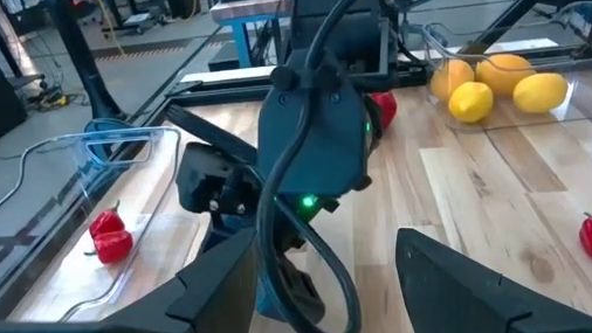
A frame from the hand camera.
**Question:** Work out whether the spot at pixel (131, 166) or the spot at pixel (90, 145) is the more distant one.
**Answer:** The spot at pixel (131, 166)

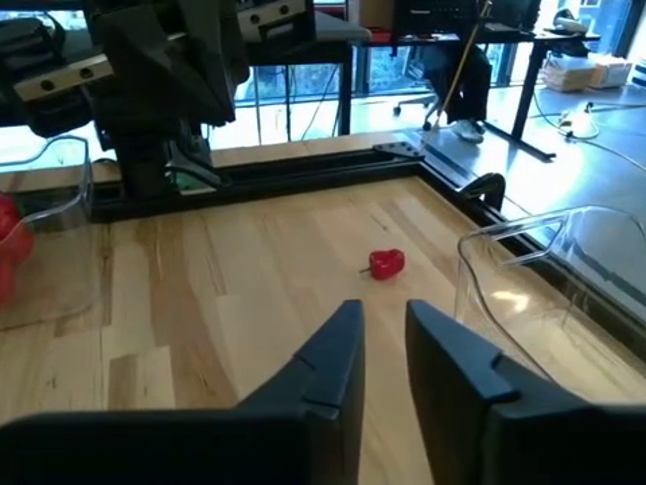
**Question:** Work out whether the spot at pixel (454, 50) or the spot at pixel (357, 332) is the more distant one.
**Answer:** The spot at pixel (454, 50)

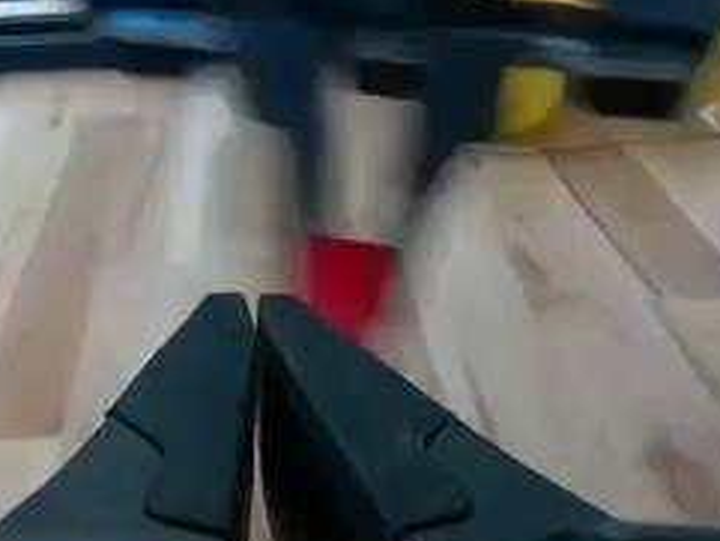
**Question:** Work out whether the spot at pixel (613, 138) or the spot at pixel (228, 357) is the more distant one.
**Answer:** The spot at pixel (613, 138)

